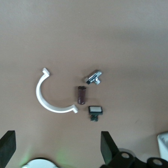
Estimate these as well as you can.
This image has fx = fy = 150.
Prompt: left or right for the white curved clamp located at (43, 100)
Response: left

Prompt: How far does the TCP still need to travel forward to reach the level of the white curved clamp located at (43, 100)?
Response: ~369 millimeters

